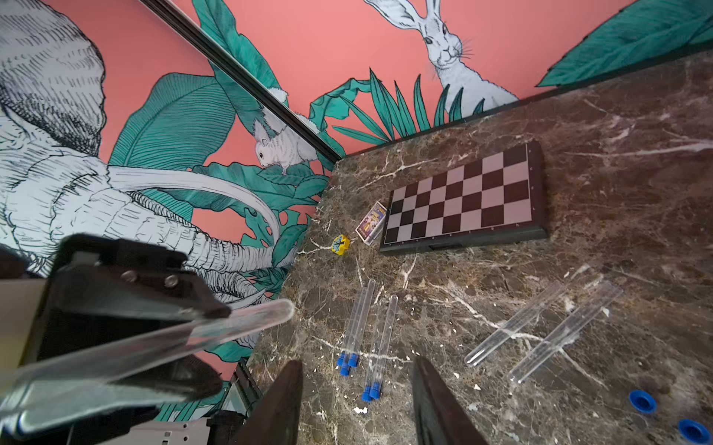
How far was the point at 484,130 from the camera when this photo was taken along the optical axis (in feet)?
1.622

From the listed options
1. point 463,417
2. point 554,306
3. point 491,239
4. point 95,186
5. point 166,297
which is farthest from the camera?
point 95,186

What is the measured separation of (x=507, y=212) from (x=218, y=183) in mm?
731

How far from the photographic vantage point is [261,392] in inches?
25.38

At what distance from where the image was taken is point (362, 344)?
48.0cm

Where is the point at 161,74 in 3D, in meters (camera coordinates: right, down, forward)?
(-0.497, -0.375, 0.648)

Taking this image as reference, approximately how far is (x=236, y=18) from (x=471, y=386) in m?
0.849

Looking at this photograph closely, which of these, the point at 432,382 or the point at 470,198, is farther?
the point at 470,198

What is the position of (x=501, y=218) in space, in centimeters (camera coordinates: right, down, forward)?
(21.7, -1.4, 36.5)

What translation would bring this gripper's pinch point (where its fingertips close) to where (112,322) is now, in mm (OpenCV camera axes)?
(-131, -3, 40)

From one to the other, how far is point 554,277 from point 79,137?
93.5cm

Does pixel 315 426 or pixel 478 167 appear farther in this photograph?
pixel 315 426

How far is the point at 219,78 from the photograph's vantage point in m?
0.730

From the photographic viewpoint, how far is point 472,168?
1.441ft

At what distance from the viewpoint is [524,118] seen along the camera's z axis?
0.444 metres

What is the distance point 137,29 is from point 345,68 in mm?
526

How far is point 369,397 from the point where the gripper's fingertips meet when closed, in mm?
382

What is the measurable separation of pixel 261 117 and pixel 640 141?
85.5 cm

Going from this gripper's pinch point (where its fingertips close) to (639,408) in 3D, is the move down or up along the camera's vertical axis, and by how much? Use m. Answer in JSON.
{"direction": "down", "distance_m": 0.095}

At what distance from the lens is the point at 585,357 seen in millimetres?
265

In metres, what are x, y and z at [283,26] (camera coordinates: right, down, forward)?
(-0.159, -0.436, 0.573)

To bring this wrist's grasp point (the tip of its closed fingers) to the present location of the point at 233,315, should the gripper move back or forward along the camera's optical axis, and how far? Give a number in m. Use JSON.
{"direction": "forward", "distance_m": 0.035}

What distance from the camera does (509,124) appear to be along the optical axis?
0.460 m

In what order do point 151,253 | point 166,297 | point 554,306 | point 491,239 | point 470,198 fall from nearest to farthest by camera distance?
point 166,297 → point 151,253 → point 554,306 → point 491,239 → point 470,198

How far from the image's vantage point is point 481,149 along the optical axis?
1.575 ft

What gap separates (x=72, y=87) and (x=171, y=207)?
0.970 feet

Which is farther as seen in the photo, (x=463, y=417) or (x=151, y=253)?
(x=151, y=253)
